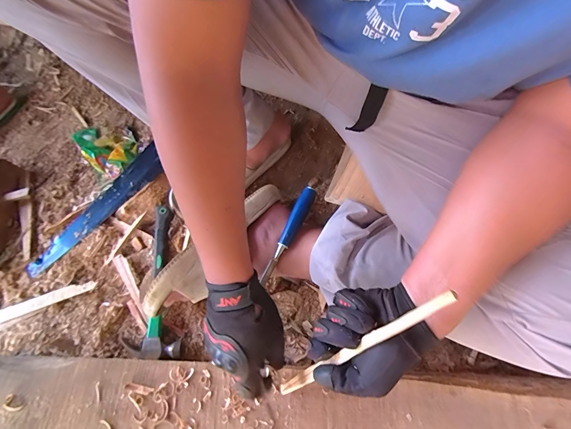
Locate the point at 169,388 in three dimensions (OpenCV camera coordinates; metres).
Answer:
(-0.167, 0.250, 0.447)

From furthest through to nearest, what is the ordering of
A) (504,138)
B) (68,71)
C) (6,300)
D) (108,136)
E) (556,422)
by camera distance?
(68,71)
(108,136)
(6,300)
(556,422)
(504,138)

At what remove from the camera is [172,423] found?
16.91 inches

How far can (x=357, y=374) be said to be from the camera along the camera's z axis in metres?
0.330

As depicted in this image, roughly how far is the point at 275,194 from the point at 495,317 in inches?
14.36

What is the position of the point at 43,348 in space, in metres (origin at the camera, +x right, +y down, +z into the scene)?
(-0.391, 0.217, 0.503)

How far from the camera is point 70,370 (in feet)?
1.518

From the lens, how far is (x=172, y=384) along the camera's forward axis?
44.9 centimetres

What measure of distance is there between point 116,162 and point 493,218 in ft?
2.208

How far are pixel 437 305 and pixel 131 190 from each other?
58.6 centimetres

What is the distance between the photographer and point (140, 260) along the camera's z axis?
0.575 metres

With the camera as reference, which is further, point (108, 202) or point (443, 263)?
point (108, 202)

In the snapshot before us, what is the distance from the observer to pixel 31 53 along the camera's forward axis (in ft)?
2.707

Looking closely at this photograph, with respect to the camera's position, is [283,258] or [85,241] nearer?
[283,258]

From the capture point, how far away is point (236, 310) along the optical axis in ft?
1.170

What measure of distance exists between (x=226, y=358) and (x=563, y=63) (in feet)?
1.371

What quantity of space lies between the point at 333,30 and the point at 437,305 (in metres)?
0.266

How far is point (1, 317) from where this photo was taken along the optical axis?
0.531 m

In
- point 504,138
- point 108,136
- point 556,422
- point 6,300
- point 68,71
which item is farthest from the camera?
point 68,71

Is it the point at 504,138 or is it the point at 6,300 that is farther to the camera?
the point at 6,300

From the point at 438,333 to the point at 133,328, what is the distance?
470 mm

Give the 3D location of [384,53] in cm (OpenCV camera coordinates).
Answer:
(8.8, -14.4, 27.8)

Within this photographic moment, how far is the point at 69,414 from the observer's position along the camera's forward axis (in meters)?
0.438
